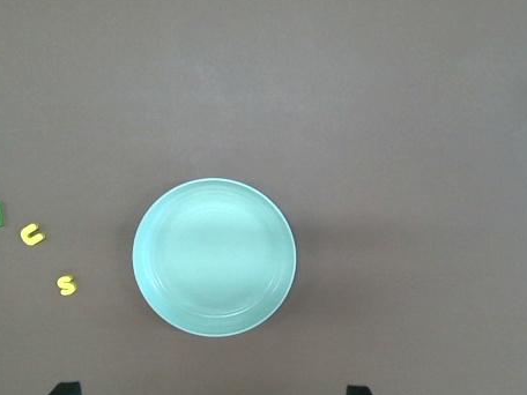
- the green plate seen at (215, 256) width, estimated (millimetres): 199
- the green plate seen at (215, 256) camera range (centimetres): 56.6
